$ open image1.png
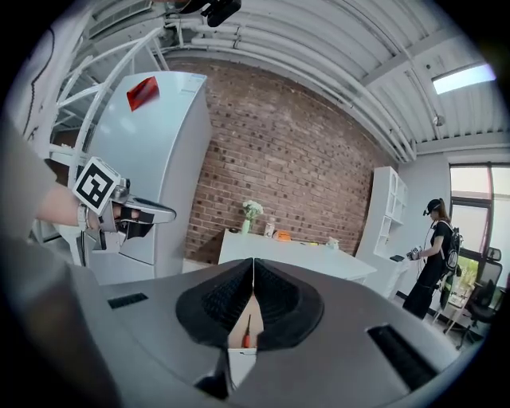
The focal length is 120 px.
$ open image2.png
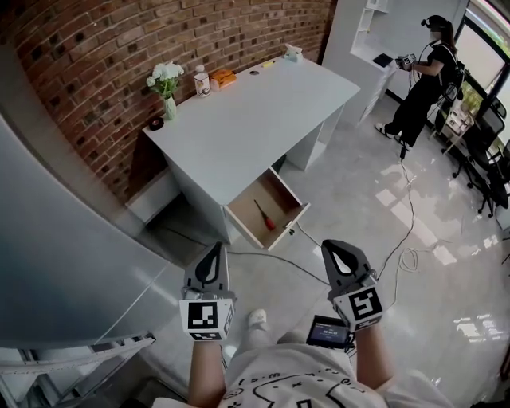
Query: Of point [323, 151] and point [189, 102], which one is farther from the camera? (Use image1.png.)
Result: point [323, 151]
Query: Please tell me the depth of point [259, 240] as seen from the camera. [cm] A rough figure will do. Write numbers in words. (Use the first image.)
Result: ninety-two centimetres
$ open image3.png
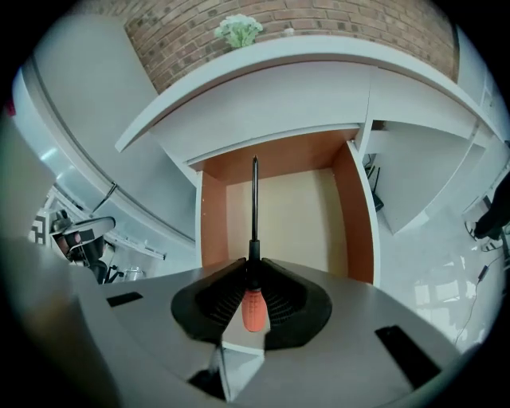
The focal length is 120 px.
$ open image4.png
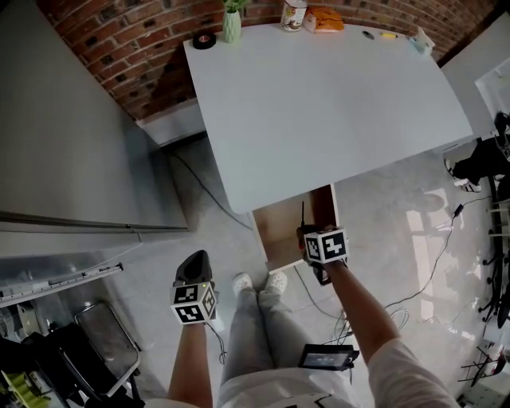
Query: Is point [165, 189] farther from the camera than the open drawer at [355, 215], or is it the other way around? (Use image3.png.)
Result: point [165, 189]
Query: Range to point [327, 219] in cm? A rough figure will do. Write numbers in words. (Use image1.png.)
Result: one hundred twenty-three centimetres
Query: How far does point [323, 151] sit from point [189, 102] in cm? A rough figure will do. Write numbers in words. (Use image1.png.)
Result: one hundred twenty-nine centimetres
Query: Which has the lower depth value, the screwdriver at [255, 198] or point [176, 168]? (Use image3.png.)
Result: the screwdriver at [255, 198]
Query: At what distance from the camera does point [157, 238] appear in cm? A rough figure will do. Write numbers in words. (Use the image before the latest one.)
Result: forty-seven centimetres
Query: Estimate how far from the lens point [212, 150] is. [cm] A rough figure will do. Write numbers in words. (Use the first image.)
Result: ninety-five centimetres
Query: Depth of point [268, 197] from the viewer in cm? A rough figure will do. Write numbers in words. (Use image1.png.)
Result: one hundred eight centimetres
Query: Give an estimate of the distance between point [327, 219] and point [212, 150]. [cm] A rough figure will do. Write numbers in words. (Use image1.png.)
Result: one hundred thirty-six centimetres
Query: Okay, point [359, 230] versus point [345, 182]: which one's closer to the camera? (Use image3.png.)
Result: point [359, 230]
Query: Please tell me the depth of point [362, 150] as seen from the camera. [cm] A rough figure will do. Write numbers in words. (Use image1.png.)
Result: one hundred twenty-nine centimetres
